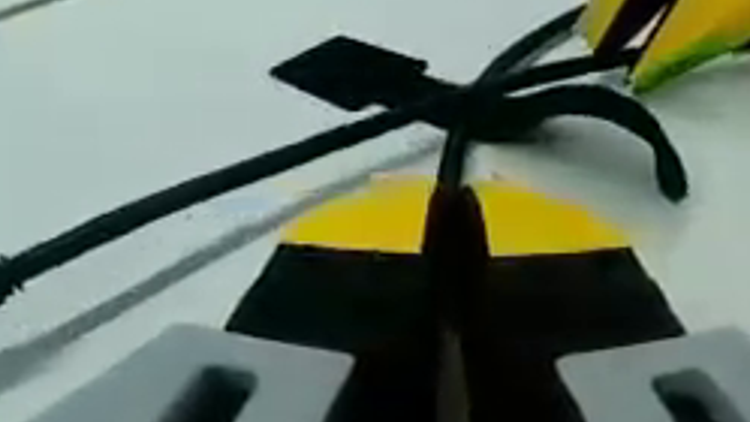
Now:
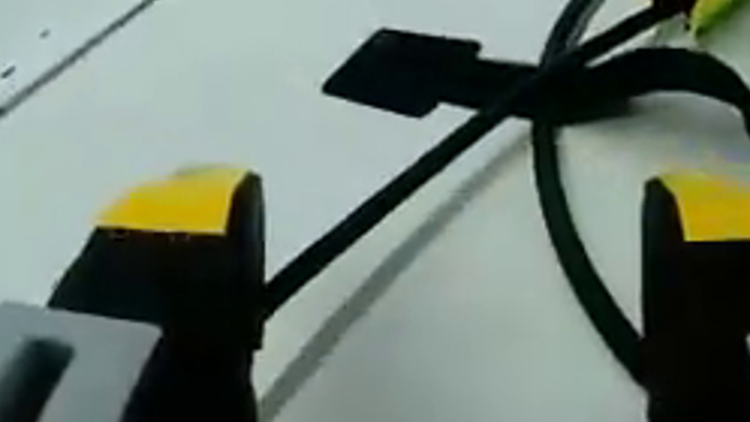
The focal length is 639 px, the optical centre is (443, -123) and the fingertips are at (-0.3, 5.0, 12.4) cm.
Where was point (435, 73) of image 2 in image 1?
[377, 78]
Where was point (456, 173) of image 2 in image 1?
[359, 158]
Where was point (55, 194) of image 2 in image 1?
out of view
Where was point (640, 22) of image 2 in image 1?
[576, 67]
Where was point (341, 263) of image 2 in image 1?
[222, 203]
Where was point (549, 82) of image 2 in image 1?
[468, 100]
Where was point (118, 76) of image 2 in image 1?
[88, 25]
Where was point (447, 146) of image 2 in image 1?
[347, 131]
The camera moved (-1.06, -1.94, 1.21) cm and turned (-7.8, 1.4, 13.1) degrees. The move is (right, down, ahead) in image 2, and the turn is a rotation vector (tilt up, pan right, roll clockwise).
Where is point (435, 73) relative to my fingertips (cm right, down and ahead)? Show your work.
Same point in image 1: (377, 78)
Lens distortion: small
Without the rotation = (377, 78) rotated by (7.8, -1.4, -13.1) degrees = (400, -2)
Disparity in y = -2 - 73 = -75 px
Pixels from centre = -2 - (-123) = 121 px
Depth = (focal length * move down - pixels from centre * move ahead) / disparity = (639 * (-1.94) - 121 * 1.21) / (-75) = (-1239.66 - 146.41) / (-75) = -1386.07 / (-75) = 18.5 cm
Right of the camera: about -0.2 cm
Down from the camera: about 5.9 cm
From the fingertips = (right, down, depth) - fingertips = (-0.2, 5.9, 18.5) - (-0.3, 5.0, 12.4) = (0.1, 0.9, 6.1) cm
Between the fingers? no
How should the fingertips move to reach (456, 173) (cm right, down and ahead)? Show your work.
Same point in image 1: (359, 158)
Lens distortion: significant, but it mostly cancels in the depth
Without the rotation = (359, 158) rotated by (7.8, -1.4, -13.1) degrees = (401, 73)
Disparity in y = 73 - 173 = -100 px
Pixels from centre = 73 - (-123) = 196 px
Depth = (focal length * move down - pixels from centre * move ahead) / disparity = (639 * (-1.94) - 196 * 1.21) / (-100) = (-1239.66 - 237.16) / (-100) = -1476.82 / (-100) = 14.8 cm
Right of the camera: about 0.3 cm
Down from the camera: about 7.4 cm
From the fingertips = (right, down, depth) - fingertips = (0.3, 7.4, 14.8) - (-0.3, 5.0, 12.4) = (0.6, 2.4, 2.4) cm
Between the fingers? no
